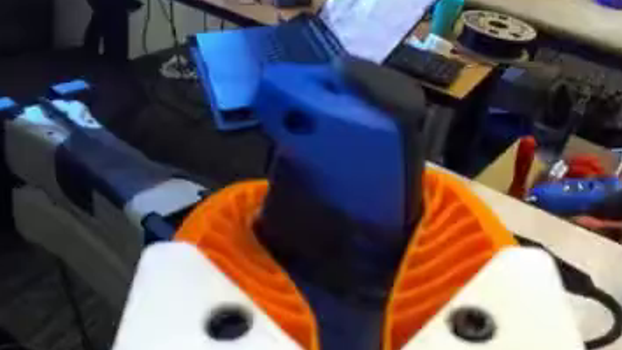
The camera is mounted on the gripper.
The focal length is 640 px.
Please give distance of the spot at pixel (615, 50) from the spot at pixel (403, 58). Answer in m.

The distance is about 0.856 metres.

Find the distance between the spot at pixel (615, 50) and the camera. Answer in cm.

192.9 centimetres, roughly.

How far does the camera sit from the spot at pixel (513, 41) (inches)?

I'd say 61.9 inches.

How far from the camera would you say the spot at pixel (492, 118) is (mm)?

Its depth is about 2697 millimetres.

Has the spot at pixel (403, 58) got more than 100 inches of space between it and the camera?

Nope

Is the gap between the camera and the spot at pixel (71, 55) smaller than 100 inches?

Yep

